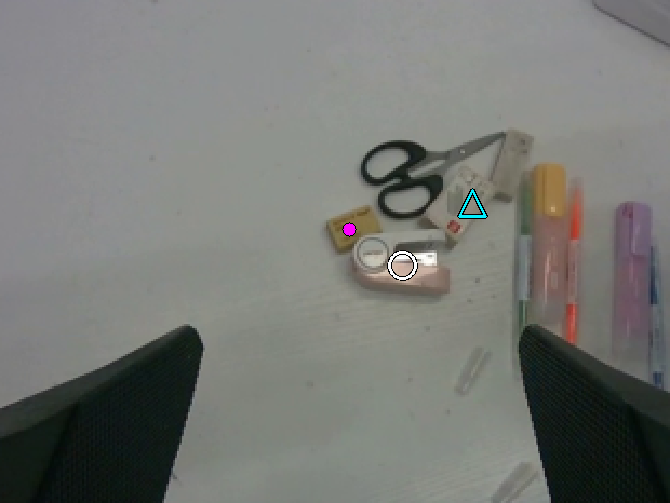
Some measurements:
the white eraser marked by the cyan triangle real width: 2.9 centimetres
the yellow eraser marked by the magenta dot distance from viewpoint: 36.0 centimetres
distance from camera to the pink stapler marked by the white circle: 34.8 centimetres
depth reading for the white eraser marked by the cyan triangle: 37.4 centimetres
